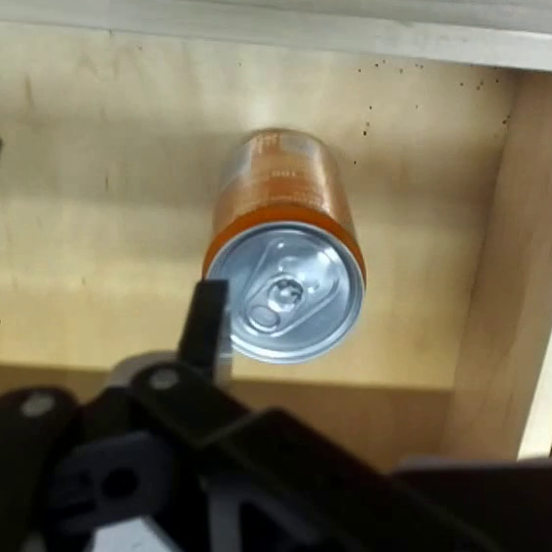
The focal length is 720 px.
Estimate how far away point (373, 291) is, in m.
0.360
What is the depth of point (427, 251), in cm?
35.2
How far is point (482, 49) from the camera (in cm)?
22.1
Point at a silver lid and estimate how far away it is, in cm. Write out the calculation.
Position in the image: (288, 267)
Endpoints: (267, 225), (313, 357)
Apparent size = √((313 − 267)² + (357 − 225)²) = 140 px
Real size ≈ 5.0 cm
Depth = focal length × real size / apparent size = 720 × 5.0 / 140 = 25.7 cm
